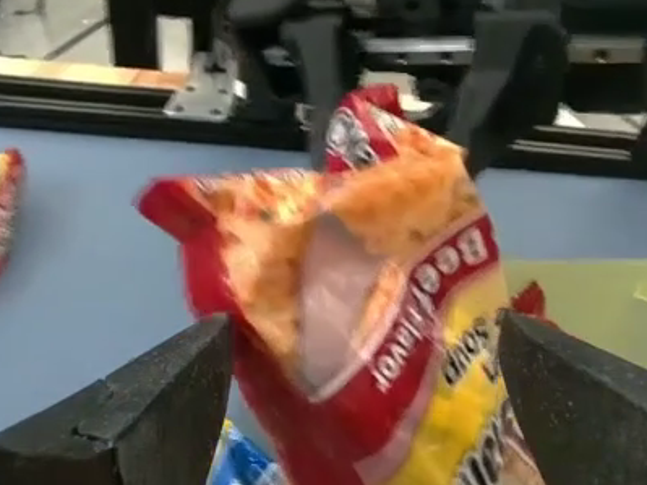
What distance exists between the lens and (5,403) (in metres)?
0.217

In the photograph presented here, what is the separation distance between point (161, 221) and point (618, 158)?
478 millimetres

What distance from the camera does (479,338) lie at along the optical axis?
131 millimetres

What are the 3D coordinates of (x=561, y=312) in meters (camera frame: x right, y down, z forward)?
(0.109, 0.032, 0.240)

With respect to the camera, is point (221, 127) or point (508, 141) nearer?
point (508, 141)

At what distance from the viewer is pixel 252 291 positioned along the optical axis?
107mm

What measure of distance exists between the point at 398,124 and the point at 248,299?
0.076 m

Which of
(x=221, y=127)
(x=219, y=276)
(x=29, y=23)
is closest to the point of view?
(x=219, y=276)

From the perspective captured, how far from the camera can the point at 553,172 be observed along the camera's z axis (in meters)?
0.471

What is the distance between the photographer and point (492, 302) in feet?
0.448

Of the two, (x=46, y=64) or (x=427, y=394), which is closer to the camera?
(x=427, y=394)

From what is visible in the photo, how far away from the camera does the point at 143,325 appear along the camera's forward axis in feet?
0.862

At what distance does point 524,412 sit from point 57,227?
0.306m

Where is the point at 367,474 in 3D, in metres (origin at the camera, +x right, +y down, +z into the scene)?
(0.009, 0.049, 0.111)

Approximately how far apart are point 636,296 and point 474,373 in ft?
0.540

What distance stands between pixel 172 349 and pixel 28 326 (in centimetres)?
20.8

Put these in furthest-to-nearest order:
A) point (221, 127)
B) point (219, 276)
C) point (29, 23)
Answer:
1. point (29, 23)
2. point (221, 127)
3. point (219, 276)

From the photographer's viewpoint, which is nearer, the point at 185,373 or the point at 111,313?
the point at 185,373

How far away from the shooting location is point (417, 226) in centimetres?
12.3

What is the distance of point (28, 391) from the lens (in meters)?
0.223

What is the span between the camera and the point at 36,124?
429 mm

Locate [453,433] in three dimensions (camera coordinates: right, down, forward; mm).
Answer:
(30, 44, 120)

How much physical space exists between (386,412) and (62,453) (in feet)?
0.237
